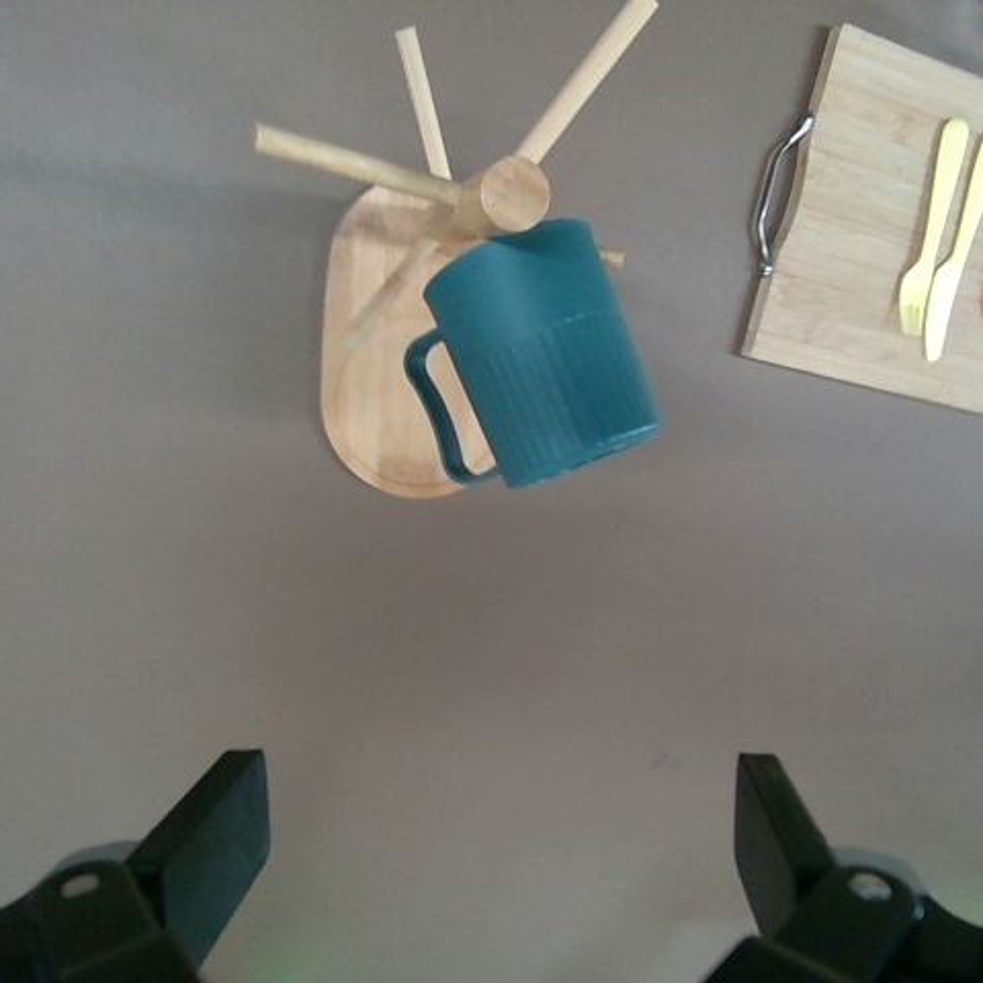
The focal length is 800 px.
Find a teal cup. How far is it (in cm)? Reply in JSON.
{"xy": [533, 332], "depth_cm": 32.5}
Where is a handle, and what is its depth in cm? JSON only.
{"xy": [787, 144], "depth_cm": 57.8}
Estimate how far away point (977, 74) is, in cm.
60.5
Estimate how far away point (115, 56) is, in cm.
46.8
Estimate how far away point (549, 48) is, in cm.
52.7
